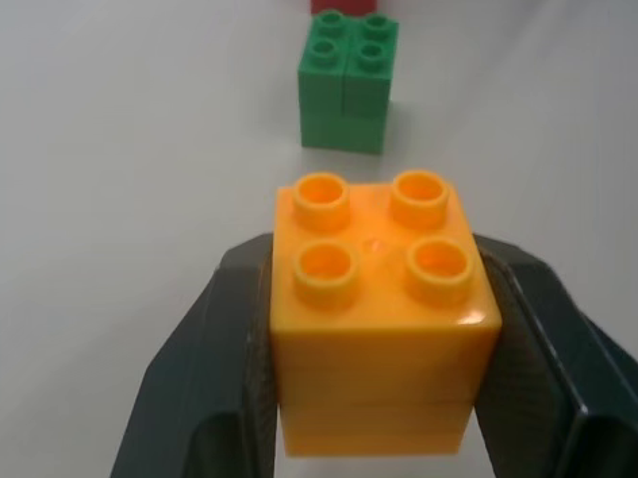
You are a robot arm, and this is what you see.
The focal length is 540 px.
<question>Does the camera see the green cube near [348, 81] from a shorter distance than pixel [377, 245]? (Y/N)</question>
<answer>N</answer>
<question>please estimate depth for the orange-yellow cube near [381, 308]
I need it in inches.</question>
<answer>2.9</answer>
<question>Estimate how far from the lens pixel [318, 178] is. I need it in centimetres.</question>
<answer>8.8</answer>
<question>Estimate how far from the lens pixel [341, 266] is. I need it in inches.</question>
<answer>3.0</answer>
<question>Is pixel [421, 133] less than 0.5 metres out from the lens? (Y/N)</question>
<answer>Y</answer>
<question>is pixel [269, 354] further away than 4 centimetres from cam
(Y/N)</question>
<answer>Y</answer>
